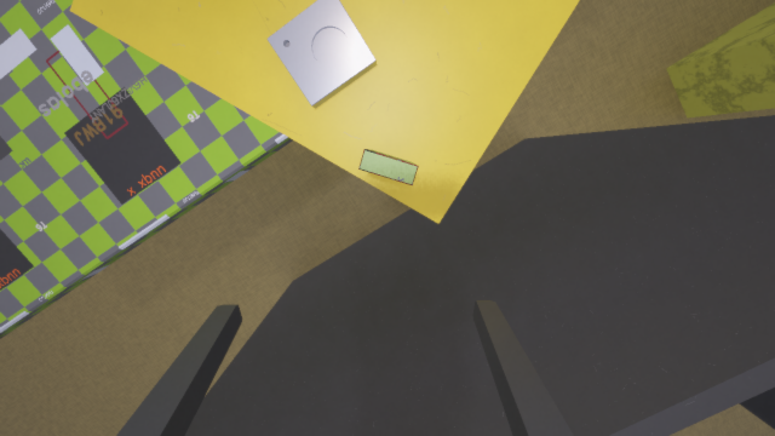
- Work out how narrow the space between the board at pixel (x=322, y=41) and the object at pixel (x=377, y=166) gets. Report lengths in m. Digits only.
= 0.05
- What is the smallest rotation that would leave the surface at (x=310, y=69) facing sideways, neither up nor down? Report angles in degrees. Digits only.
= 90
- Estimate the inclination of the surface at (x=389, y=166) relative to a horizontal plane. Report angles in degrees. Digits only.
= 0
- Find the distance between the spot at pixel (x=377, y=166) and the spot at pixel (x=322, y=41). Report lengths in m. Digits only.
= 0.12
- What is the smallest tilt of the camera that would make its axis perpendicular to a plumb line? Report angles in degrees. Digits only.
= 78
